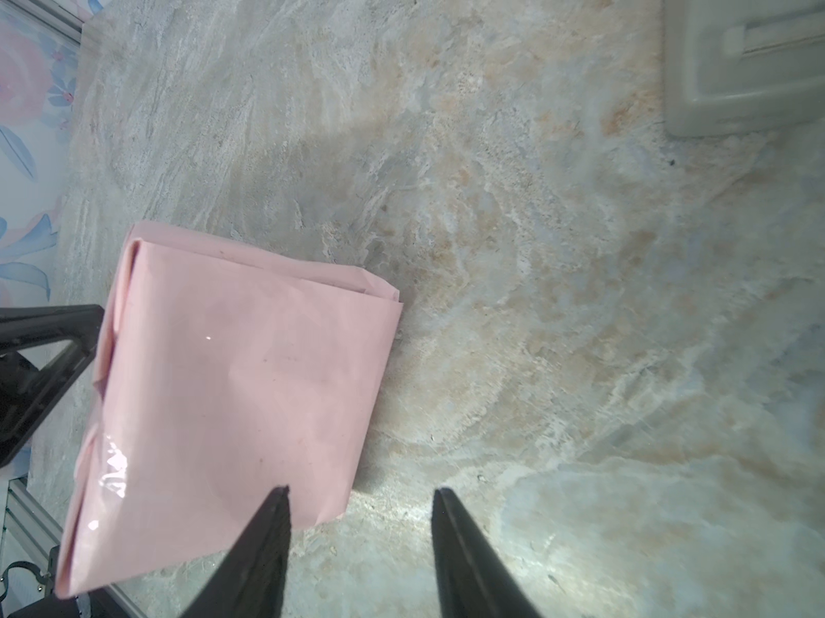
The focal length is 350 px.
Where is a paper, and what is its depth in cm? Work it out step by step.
Position in the image: (244, 342)
Edge pixels: (198, 556), (266, 251)
Span in the image = √((266 - 198)² + (556 - 251)²) = 312 px
True span ≈ 13.2 cm
Depth = focal length × true span / span in the image = 350 × 13.2 / 312 = 14.8 cm
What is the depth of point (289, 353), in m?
0.17
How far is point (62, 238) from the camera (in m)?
0.54
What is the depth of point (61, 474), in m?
0.48
